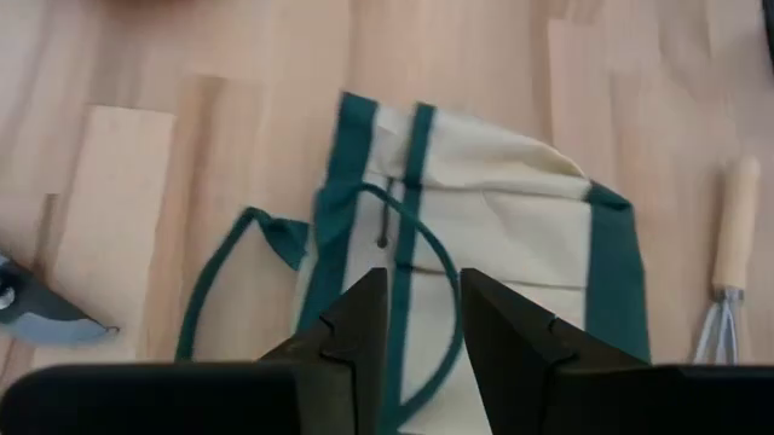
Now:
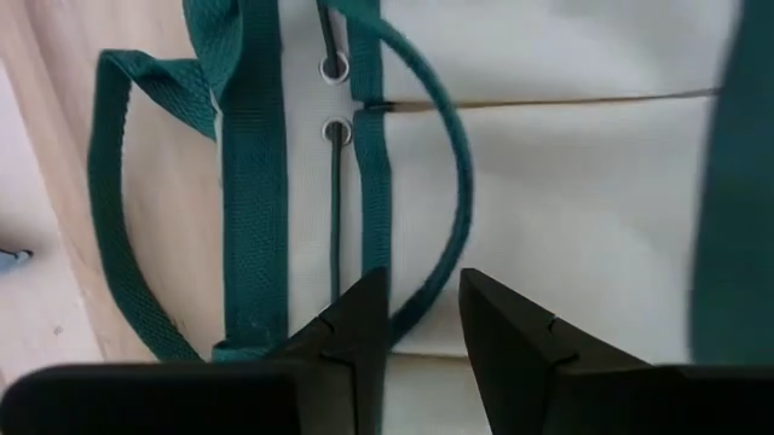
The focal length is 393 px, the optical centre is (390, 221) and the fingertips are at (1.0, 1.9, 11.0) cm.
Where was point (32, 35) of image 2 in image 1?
[189, 189]
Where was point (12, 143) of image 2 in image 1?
[143, 247]
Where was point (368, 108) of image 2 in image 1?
[398, 271]
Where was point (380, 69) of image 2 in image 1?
[412, 247]
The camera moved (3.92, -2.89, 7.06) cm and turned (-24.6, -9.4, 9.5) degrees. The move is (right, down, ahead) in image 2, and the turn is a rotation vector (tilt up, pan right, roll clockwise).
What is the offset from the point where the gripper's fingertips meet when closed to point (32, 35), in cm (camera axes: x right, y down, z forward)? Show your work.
Match in image 1: (189, 189)
Lens distortion: small
With the camera's turn undone = (189, 189) rotated by (24.6, 9.4, -9.5) degrees = (230, 43)
Disparity in x = 230 - 32 = 198 px
Pixels from centre = 230 - 390 = -160 px
Depth = (focal length * move right - pixels from centre * move ahead) / disparity = (393 * 3.92 - (-160) * 7.06) / 198 = (1540.56 - (-1129.6)) / 198 = 2670.16 / 198 = 13.5 cm
Right of the camera = (x - centre x) * depth / focal length = (32 - 390) * 13.5 / 393 = -12.3 cm
Down from the camera = (y - centre y) * depth / focal length = (35 - 221) * 13.5 / 393 = -6.4 cm
Offset = (right, down, depth) - fingertips = (-12.3, -6.4, 13.5) - (1.0, 1.9, 11.0) = (-13.3, -8.3, 2.5) cm
Is that point where the fingertips would close? no
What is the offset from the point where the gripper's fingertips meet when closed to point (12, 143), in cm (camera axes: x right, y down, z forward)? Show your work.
Match in image 1: (143, 247)
Lens distortion: small
With the camera's turn undone = (143, 247) rotated by (24.6, 9.4, -9.5) degrees = (211, 113)
Disparity in x = 211 - 12 = 199 px
Pixels from centre = 211 - 390 = -179 px
Depth = (focal length * move right - pixels from centre * move ahead) / disparity = (393 * 3.92 - (-179) * 7.06) / 199 = (1540.56 - (-1263.74)) / 199 = 2804.3 / 199 = 14.1 cm
Right of the camera = (x - centre x) * depth / focal length = (12 - 390) * 14.1 / 393 = -13.6 cm
Down from the camera = (y - centre y) * depth / focal length = (143 - 221) * 14.1 / 393 = -2.8 cm
Offset = (right, down, depth) - fingertips = (-13.6, -2.8, 14.1) - (1.0, 1.9, 11.0) = (-14.6, -4.7, 3.1) cm
Is that point where the fingertips would close? no
